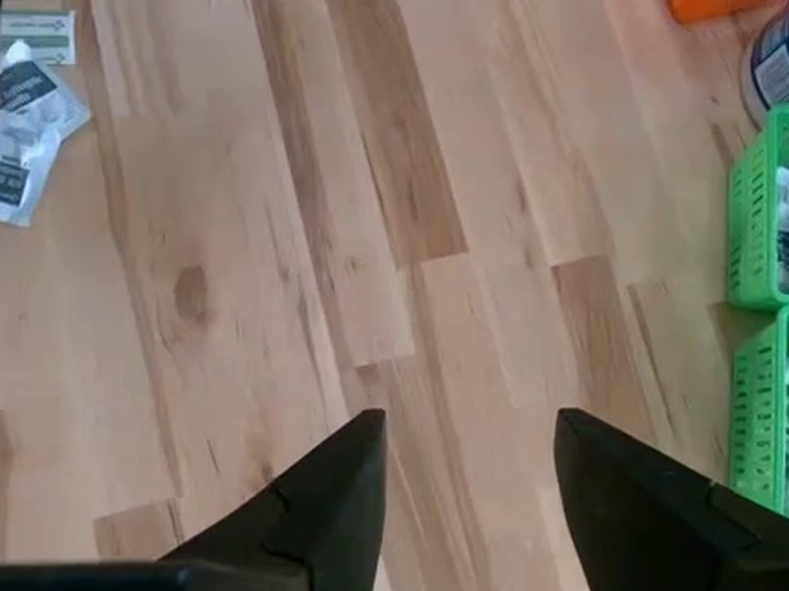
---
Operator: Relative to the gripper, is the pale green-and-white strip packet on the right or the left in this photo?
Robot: left
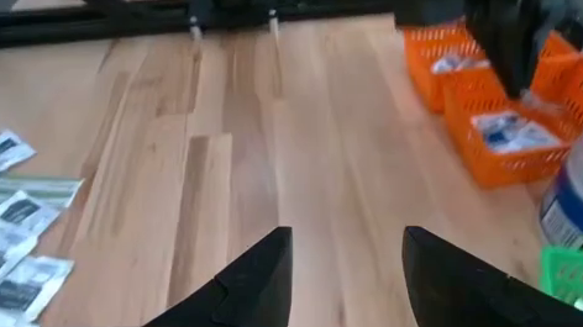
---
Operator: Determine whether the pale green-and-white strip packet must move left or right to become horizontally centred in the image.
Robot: right
